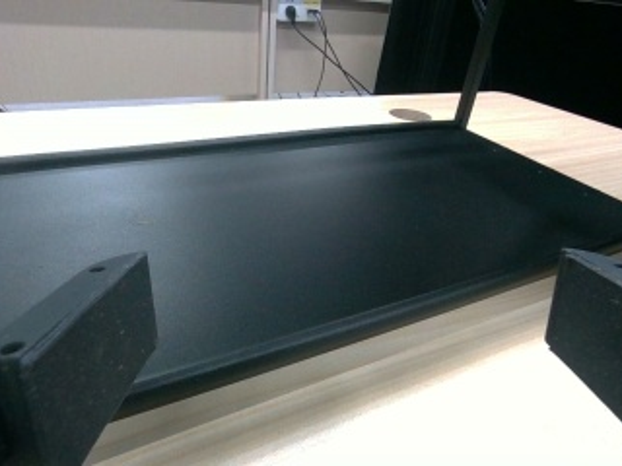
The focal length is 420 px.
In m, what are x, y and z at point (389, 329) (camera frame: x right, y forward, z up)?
(0.031, 0.165, -0.038)

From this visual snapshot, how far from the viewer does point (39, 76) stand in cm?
133.2

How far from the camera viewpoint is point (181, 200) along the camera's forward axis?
0.244 meters

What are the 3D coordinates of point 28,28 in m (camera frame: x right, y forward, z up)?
(-0.842, 1.258, 0.611)

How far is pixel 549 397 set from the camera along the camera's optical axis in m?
0.153

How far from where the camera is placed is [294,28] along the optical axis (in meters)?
1.653

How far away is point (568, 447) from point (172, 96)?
1.641m

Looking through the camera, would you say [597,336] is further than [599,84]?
No

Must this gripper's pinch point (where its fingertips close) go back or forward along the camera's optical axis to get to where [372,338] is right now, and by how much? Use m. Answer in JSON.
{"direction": "forward", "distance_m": 0.061}

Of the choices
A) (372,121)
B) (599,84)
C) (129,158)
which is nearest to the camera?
(129,158)

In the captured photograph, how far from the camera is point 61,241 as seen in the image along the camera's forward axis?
0.653 ft

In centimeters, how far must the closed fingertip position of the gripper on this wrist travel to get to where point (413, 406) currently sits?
6.6

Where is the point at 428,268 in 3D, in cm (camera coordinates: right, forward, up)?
(5.7, 20.3, -1.7)

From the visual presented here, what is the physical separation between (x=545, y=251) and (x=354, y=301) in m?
0.120

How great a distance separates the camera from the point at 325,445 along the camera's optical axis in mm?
131

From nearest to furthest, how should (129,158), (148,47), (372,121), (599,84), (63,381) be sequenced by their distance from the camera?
(63,381) → (129,158) → (372,121) → (599,84) → (148,47)

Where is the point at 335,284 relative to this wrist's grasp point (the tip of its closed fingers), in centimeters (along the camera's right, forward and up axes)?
(0.0, 7.3, -1.5)

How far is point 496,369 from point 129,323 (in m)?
0.138

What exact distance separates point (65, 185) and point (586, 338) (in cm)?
26.3

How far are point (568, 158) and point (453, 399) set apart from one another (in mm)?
358

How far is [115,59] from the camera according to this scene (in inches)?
55.42

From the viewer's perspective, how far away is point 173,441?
129 mm

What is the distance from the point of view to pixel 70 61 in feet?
4.435

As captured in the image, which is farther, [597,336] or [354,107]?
[354,107]

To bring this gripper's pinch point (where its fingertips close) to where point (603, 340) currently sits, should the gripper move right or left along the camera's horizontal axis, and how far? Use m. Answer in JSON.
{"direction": "right", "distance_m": 0.041}

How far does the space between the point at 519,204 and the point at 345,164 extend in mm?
122

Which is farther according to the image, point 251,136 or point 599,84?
point 599,84
